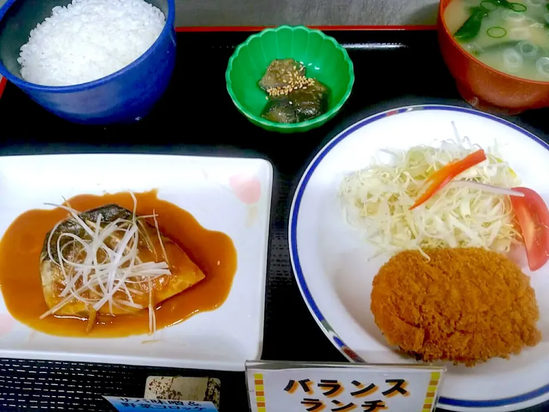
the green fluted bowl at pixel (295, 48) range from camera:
0.476 metres
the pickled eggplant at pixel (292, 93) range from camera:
0.449 metres
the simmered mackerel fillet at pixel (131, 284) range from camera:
0.389 metres
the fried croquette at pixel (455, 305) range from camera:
0.339 metres
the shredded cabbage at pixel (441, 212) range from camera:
0.395 metres
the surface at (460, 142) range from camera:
0.413 metres
